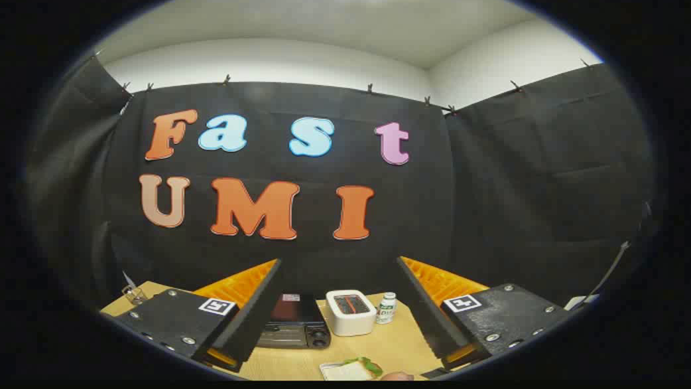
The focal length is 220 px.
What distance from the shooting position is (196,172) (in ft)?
2.28

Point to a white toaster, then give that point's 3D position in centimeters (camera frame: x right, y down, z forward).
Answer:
(351, 312), at (1.9, 36.3, 49.8)

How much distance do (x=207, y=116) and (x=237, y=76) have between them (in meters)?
0.76

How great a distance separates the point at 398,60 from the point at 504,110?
1371 mm

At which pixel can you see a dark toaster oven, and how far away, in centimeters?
(298, 323), 41.9 centimeters

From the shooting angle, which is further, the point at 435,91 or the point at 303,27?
the point at 435,91

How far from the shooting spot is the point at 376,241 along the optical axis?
85.8 centimetres

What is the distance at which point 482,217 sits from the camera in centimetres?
85.8

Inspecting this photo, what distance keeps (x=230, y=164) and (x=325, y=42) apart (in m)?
1.56

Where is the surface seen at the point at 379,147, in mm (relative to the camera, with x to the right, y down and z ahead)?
(146, -227, 898)

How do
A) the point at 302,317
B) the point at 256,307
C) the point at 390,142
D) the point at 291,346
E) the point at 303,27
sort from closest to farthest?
the point at 256,307 → the point at 291,346 → the point at 302,317 → the point at 390,142 → the point at 303,27

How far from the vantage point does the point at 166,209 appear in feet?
2.13

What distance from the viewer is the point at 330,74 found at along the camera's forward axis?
138.9cm

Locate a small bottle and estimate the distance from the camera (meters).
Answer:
(386,309), 0.567 meters

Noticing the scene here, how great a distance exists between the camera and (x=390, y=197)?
2.920ft

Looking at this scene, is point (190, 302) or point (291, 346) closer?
point (190, 302)

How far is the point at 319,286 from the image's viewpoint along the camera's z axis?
78.4 cm

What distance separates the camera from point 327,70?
4.544ft

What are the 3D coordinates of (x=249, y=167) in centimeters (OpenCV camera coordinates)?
(-35.9, -11.3, 75.4)

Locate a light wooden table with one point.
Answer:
(294,364)

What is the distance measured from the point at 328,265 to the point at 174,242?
2.104ft
